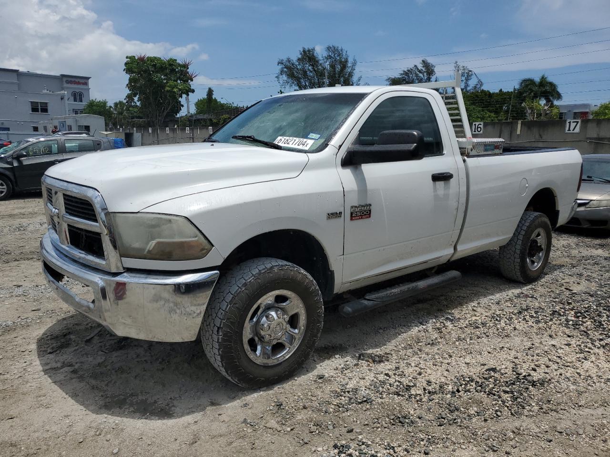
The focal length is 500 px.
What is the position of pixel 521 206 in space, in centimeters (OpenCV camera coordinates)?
(220, -23, 509)

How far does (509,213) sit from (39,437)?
4335 mm

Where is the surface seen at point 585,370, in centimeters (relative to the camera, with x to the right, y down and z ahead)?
(200, 101, 356)

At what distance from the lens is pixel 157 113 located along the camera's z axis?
64.9m

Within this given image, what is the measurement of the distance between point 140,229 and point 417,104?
8.58 ft

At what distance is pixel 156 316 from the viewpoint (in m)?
2.75

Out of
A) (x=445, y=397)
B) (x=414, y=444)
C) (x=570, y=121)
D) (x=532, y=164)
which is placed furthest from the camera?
(x=570, y=121)

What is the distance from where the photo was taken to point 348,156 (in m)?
3.47

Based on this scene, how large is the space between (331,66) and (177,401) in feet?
190

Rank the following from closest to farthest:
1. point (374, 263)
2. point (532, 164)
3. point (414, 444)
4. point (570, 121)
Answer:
point (414, 444), point (374, 263), point (532, 164), point (570, 121)

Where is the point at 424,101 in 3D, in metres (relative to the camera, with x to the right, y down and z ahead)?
(1.03, -1.09, 4.28)

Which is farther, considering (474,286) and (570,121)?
(570,121)

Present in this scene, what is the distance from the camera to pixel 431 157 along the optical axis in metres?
4.14

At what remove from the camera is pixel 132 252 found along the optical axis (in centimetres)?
271

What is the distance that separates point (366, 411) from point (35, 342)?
2.63m

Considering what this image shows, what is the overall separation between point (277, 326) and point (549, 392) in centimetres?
182

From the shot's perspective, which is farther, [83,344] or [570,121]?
[570,121]

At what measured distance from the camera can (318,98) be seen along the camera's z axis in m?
4.05

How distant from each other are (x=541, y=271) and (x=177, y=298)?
4.44 meters

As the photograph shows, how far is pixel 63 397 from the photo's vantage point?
3.10 meters

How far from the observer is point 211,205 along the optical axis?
2797 mm

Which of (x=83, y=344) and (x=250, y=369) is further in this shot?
(x=83, y=344)

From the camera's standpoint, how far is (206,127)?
4019cm
